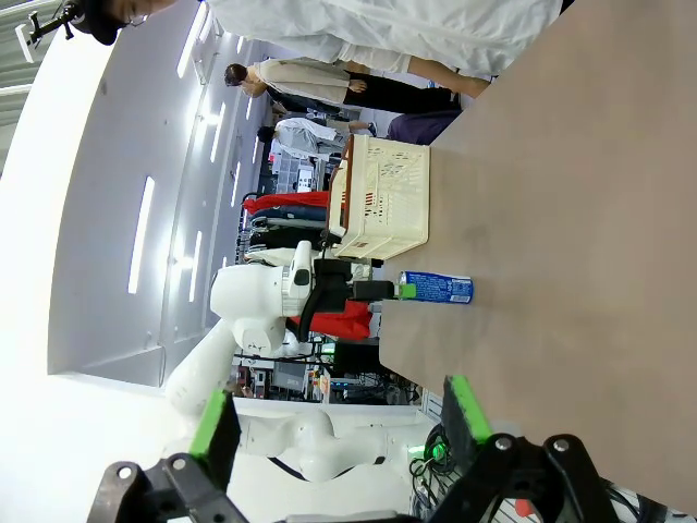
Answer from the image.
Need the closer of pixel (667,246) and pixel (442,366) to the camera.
pixel (667,246)

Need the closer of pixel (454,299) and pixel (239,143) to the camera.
pixel (454,299)

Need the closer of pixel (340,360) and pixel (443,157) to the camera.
pixel (443,157)

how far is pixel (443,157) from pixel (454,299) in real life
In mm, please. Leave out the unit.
354

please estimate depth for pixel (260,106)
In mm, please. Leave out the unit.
6671

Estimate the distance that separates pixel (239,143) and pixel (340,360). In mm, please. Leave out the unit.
4504

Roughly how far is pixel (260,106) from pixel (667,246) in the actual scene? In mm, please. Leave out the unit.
7304

